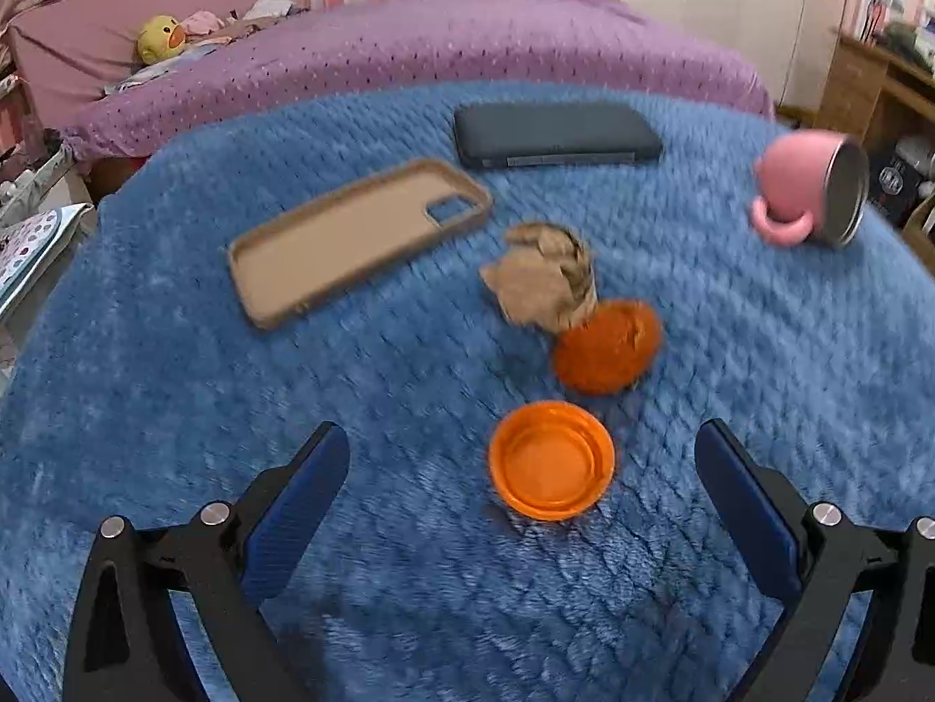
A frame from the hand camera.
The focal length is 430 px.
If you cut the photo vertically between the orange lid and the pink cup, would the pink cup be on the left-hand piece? no
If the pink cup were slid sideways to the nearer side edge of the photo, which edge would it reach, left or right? right
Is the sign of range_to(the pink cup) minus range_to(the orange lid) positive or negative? positive
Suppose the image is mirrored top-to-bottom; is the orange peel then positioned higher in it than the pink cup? yes
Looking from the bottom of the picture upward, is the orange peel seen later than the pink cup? no
